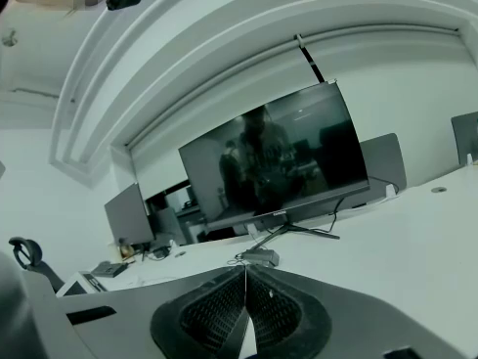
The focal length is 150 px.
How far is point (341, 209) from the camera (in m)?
0.52
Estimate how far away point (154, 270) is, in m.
0.57
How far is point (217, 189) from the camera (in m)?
0.53
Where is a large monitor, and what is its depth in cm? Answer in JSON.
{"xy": [291, 153], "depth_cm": 42.5}
